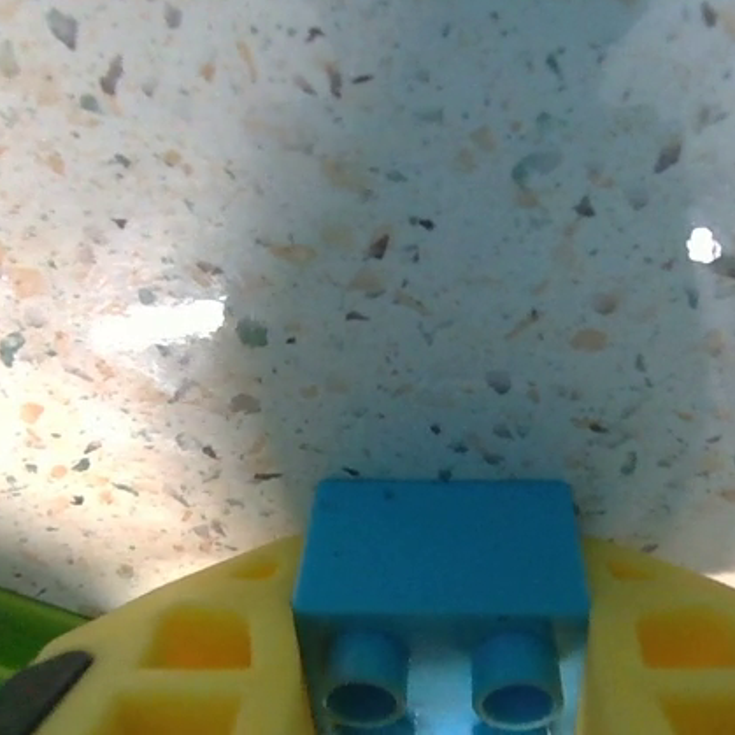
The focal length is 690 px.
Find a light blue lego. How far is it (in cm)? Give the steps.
Location: (442, 593)
Opposite edges: (293, 607), (588, 607)
Apparent size = 588 − 293 = 295 px
True size ≈ 3.1 cm
Distance from the camera = focal length × true size ÷ apparent size = 690 × 3.1 ÷ 295 = 7.3 cm
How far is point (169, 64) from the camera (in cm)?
6.1
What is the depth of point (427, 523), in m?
0.080
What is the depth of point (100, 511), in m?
0.092
